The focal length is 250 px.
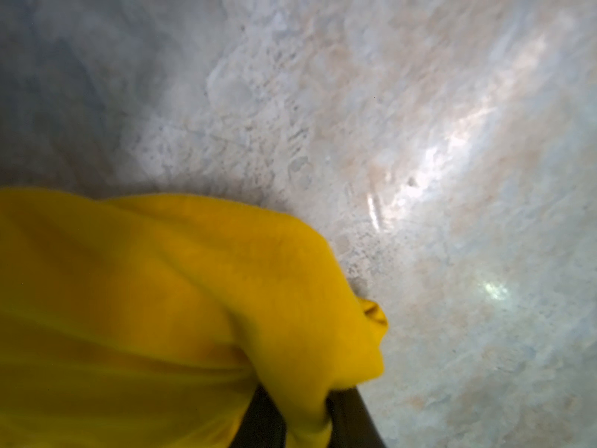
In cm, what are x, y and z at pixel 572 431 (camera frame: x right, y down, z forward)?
(14.1, 9.9, 12.3)

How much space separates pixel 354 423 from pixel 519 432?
0.13 m

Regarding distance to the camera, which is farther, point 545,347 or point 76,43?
point 545,347

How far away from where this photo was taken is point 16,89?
0.06m

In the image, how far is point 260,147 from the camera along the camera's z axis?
0.211ft

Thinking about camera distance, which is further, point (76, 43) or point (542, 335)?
point (542, 335)

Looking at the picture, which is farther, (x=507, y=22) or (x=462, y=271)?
(x=462, y=271)

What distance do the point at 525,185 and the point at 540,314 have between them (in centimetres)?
5.2

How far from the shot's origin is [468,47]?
0.181 feet

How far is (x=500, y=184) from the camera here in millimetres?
69

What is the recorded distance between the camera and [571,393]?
0.11 metres

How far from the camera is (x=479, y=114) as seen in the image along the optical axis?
61 mm

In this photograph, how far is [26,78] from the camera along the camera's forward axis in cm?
5.8

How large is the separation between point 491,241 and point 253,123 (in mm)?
78

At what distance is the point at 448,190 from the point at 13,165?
0.376ft

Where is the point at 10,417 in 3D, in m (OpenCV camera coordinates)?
(-0.096, 0.060, 0.086)

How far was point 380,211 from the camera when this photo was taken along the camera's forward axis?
7.2 centimetres
